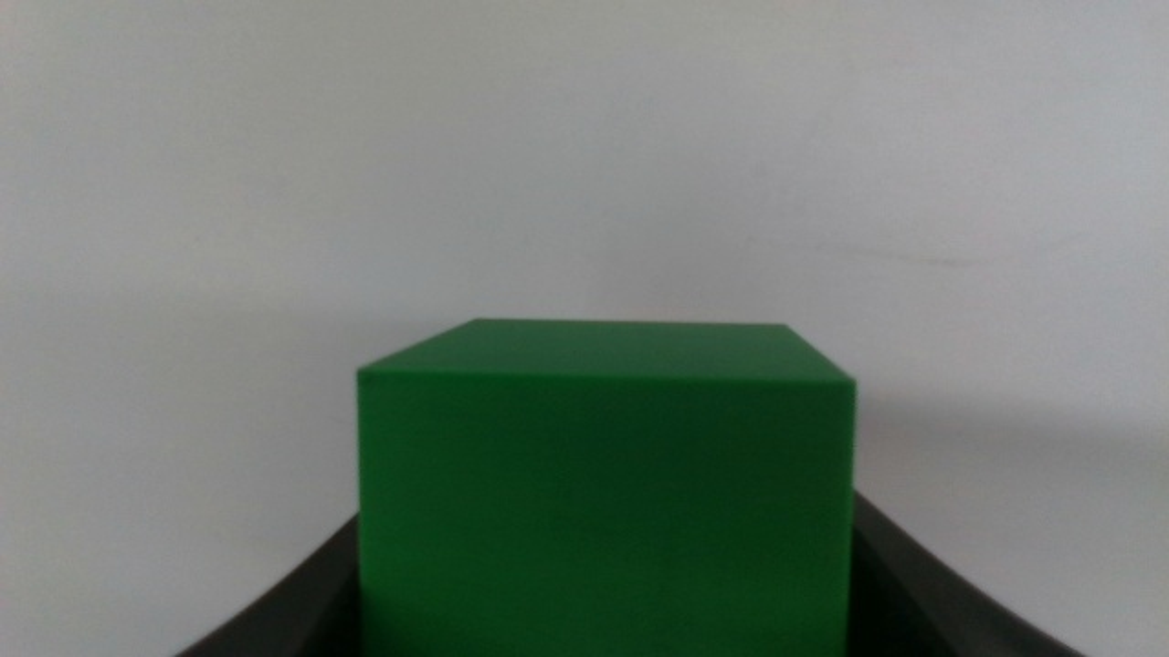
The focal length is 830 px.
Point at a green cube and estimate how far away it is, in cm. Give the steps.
Pixel: (607, 458)
Edge pixels: (360, 488), (850, 488)
Apparent size = 850 − 360 = 490 px
Physical size ≈ 5.5 cm
Depth = focal length × physical size ÷ apparent size = 830 × 5.5 ÷ 490 = 9.3 cm
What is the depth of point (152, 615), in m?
0.20
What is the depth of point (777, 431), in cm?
9.3
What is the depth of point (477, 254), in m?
0.18
